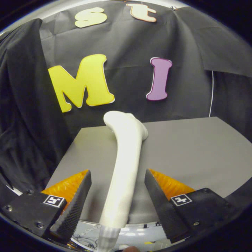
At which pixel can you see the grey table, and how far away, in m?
(200, 154), 0.186 m

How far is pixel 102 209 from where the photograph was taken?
104 mm

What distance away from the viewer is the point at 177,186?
0.298ft

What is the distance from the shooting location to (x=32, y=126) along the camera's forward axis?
15.4 centimetres

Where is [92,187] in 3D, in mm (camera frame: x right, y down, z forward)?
(-49, 108, 141)

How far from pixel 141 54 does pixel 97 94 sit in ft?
1.14

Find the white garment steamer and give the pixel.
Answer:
(124, 164)

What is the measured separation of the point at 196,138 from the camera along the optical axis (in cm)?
24.0

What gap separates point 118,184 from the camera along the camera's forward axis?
0.375ft

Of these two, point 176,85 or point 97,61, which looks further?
point 176,85

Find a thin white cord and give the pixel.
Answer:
(212,84)

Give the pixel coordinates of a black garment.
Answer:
(10, 115)

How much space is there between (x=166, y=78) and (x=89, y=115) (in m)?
0.50

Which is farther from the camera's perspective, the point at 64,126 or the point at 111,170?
the point at 64,126

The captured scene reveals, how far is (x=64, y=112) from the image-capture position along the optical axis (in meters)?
0.56

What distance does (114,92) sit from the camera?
559 mm

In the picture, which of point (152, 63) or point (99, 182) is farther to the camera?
point (152, 63)

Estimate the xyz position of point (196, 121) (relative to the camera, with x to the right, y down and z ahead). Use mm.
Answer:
(237, -18, 325)

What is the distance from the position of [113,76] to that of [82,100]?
8.29 inches

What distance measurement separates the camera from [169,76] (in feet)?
1.83

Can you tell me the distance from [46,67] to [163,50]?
1.988ft
